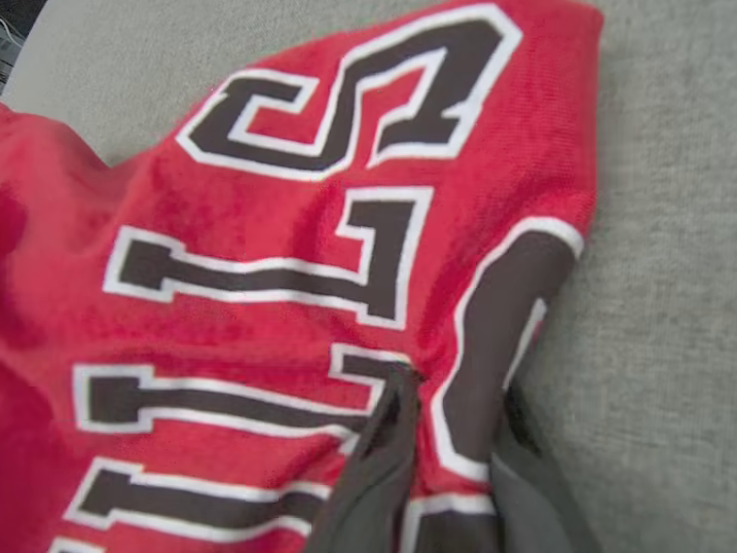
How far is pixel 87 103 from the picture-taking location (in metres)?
0.266

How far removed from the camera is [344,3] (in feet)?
0.468

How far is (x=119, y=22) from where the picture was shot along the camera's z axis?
26.4 cm

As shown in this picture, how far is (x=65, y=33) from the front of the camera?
1.138ft

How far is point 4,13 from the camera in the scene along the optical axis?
133.9 centimetres

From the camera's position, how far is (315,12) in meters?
0.151
